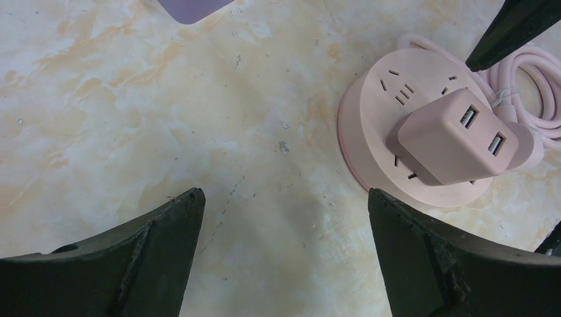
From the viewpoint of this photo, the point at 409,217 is 4 inches away.
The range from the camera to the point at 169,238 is 4 inches.
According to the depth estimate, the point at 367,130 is 7 inches from the camera.
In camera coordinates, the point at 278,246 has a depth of 7 inches.
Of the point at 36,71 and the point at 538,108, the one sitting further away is the point at 538,108.
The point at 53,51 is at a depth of 6 inches.
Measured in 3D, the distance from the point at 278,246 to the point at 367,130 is 3 inches.
